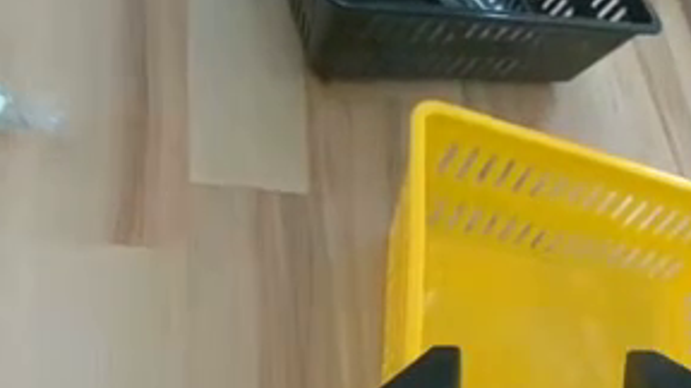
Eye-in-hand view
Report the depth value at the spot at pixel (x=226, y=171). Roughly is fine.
Approximately 28cm.
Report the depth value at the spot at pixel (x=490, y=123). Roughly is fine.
Approximately 25cm.
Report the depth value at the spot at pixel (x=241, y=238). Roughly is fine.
Approximately 26cm.
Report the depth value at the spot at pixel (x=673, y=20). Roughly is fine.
Approximately 43cm.
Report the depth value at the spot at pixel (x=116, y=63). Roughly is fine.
Approximately 29cm.
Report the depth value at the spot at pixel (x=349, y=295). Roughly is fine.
Approximately 27cm.
